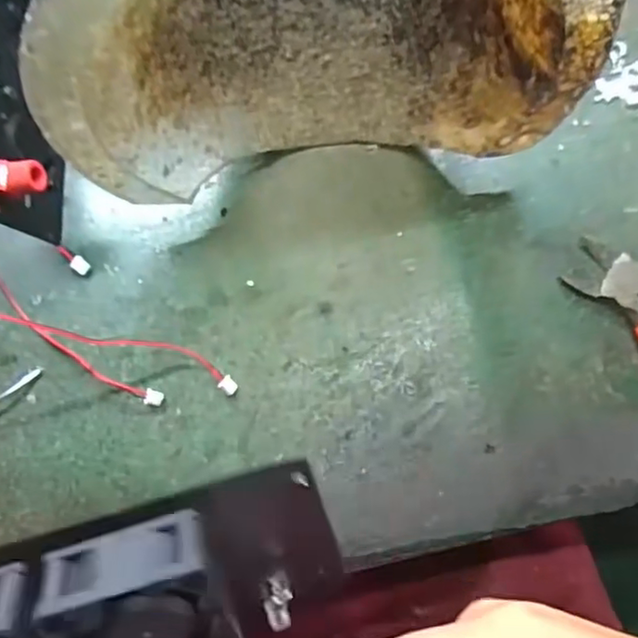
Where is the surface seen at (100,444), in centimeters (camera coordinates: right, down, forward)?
(-11.7, 6.9, 32.1)

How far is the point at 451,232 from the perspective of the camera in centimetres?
34.0

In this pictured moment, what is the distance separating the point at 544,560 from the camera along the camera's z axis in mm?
463

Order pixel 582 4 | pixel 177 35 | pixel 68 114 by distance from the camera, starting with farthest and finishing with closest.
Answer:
pixel 177 35
pixel 68 114
pixel 582 4

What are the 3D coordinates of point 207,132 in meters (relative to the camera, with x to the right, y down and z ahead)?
(-0.057, -0.091, 0.333)

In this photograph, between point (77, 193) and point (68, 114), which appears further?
point (77, 193)

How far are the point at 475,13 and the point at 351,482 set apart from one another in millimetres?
221

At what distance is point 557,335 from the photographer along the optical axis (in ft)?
1.054

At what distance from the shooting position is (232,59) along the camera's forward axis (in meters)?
0.336

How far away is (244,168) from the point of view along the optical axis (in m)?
0.355

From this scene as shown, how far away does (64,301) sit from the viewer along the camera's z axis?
348mm

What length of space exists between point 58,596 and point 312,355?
8.29 inches

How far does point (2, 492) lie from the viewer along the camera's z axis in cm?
32.0

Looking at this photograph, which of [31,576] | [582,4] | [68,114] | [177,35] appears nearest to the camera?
[31,576]

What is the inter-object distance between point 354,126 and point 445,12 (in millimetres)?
69

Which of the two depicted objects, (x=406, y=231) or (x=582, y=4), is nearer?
(x=582, y=4)

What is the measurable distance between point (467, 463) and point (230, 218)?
0.184 metres

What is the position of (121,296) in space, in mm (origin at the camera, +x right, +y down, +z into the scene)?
(-108, -9, 343)

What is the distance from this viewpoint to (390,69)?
34.0cm

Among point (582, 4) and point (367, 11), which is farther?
point (367, 11)

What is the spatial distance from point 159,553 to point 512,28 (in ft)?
0.807

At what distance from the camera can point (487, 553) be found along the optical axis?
0.493 m
